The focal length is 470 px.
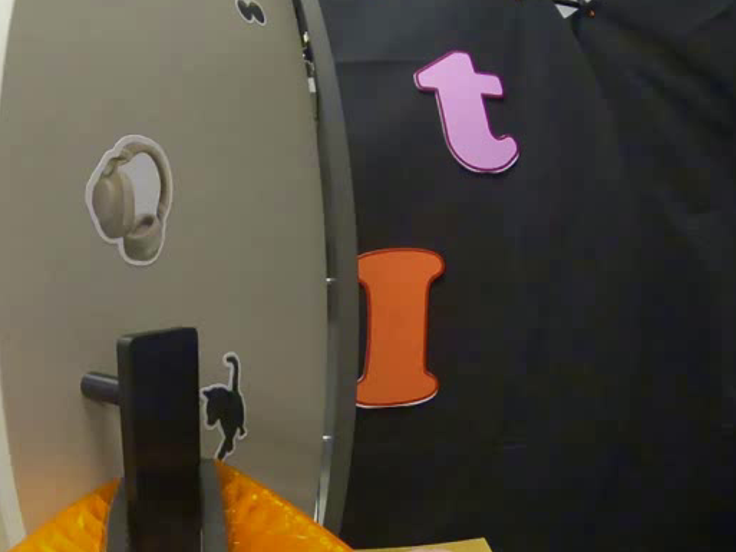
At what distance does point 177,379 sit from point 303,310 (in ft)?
0.556

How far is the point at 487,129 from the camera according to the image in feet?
2.892

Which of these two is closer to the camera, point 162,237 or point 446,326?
point 162,237

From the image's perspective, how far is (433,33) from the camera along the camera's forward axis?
0.887 m

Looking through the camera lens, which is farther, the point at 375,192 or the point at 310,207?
the point at 375,192

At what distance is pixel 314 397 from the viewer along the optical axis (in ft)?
1.000

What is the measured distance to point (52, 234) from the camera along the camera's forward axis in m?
0.111

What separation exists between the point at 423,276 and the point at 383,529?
0.588 meters

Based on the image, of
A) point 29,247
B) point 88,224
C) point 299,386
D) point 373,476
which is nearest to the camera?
point 29,247

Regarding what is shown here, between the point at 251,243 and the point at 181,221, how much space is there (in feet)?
0.194

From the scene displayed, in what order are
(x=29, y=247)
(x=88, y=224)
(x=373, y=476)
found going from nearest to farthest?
(x=29, y=247) < (x=88, y=224) < (x=373, y=476)

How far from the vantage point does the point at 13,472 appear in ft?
0.290

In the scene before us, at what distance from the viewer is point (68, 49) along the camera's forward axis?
0.383 ft

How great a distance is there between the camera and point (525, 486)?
863mm

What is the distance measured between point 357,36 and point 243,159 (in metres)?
0.818

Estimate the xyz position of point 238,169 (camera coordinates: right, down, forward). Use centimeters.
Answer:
(-6.3, -6.2, 22.2)

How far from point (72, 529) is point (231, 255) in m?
0.154

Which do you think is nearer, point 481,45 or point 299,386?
point 299,386

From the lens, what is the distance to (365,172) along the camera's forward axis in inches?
33.85

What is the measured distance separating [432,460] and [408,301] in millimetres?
359

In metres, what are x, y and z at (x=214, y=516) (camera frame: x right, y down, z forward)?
(-0.034, 0.073, 0.102)

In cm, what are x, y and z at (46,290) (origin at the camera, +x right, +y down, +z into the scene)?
(-9.1, 0.5, 10.7)

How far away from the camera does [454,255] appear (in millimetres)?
869
